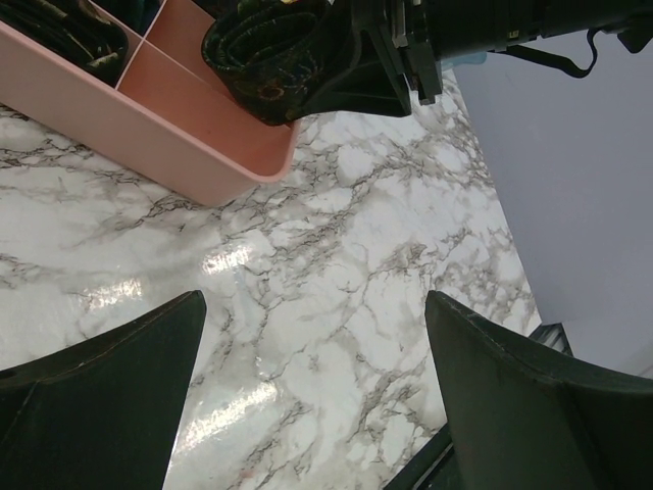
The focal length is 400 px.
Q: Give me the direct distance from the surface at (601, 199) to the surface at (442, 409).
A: About 0.479 m.
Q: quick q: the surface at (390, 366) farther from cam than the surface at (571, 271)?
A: No
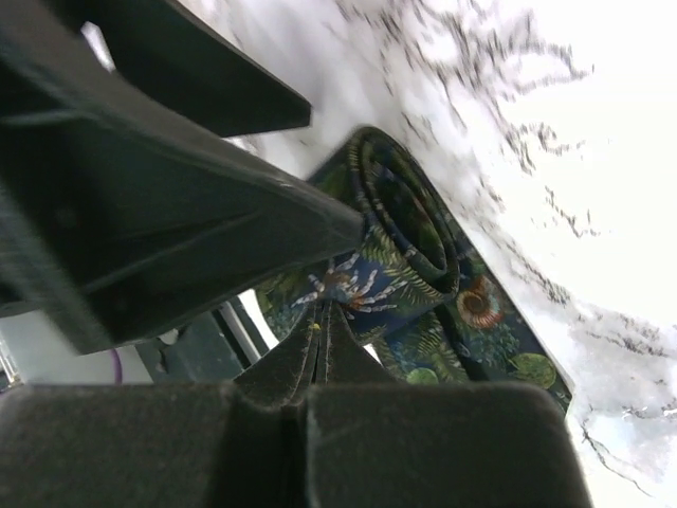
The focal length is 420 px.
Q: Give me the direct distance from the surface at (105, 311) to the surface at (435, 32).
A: About 0.156 m.
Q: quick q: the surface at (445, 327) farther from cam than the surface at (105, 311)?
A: Yes
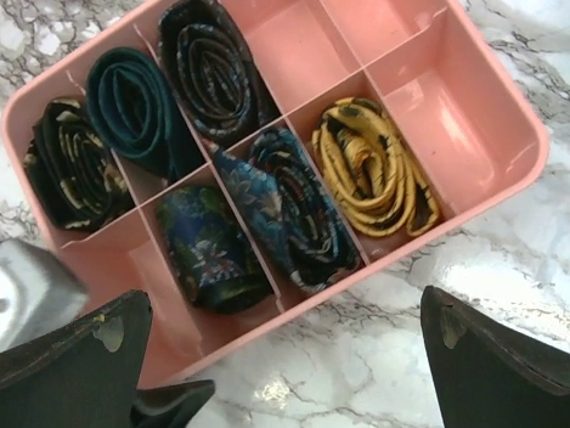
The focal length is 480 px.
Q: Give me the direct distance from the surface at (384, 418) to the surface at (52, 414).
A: About 0.295 m.
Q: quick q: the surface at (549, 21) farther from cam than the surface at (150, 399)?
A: Yes
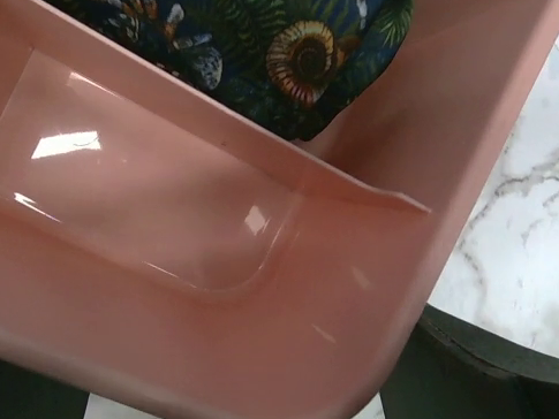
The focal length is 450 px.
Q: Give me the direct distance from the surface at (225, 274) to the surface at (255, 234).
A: About 0.019 m.
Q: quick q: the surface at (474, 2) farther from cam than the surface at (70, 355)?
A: Yes
